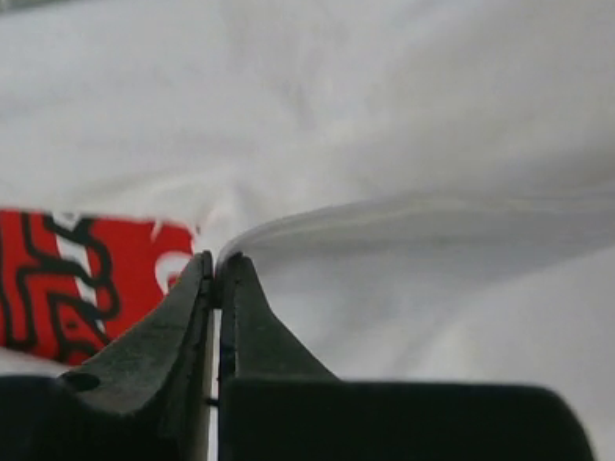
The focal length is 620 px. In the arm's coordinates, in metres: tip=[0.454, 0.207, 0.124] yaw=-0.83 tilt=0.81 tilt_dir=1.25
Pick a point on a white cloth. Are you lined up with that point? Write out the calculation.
White cloth: at (502, 90)
Spot straight below the gripper: (358, 193)
Gap right in the image ≈ 0.050 m
Gap up in the image ≈ 0.041 m
Image right, in the arm's axes = (cos(yaw), sin(yaw)) = (cos(-0.83), sin(-0.83)) = (0.675, -0.738)
Image up, in the arm's axes = (-sin(yaw), cos(yaw)) = (0.738, 0.675)
Move = gap right × image right + gap up × image up = 0.050 × (0.675, -0.738) + 0.041 × (0.738, 0.675) = (0.064, -0.009) m
Goal = tip + move = (0.454, 0.207) + (0.064, -0.009) = (0.518, 0.198) m
Length of the move = √(0.064² + (-0.009)²) = 0.065 m
Lined up (within 0.02 m)? 0.065 ≥ 0.02, so no
